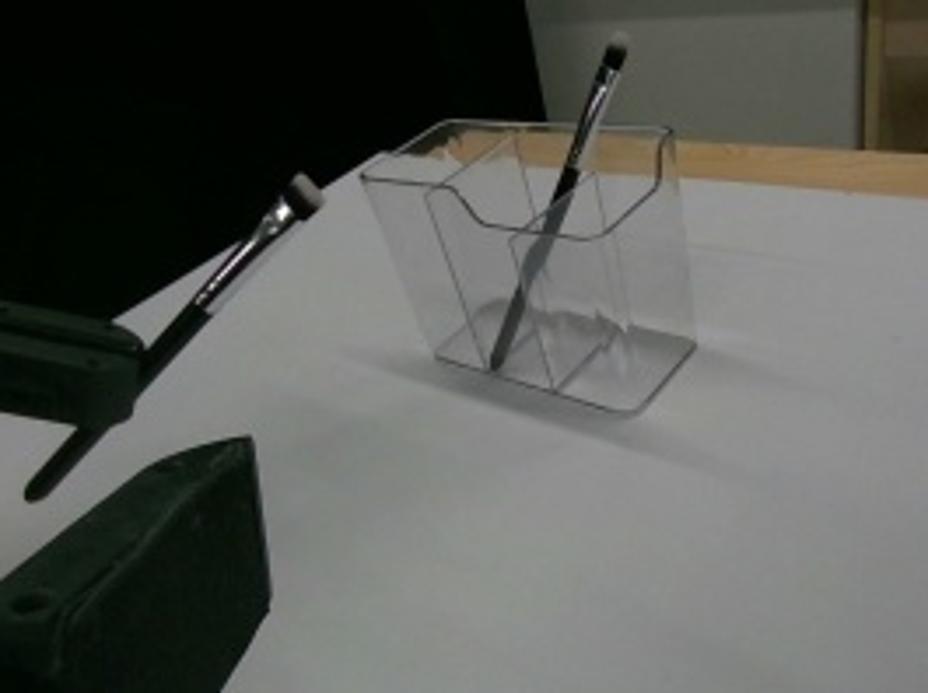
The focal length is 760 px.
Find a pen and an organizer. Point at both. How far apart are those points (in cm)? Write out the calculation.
Pen: at (607, 71), depth ~ 29.4 cm
Organizer: at (485, 243), depth ~ 30.3 cm
Gap across the image ~ 8.1 cm
Depth gap = 30.3 - 29.4 = 0.9 cm
Distance = sqrt(gap across the image**2 + depth gap**2) = sqrt(8.1**2 + 0.9**2) = 8.1 cm
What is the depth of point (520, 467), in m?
0.32
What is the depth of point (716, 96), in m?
1.50
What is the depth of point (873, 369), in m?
0.31
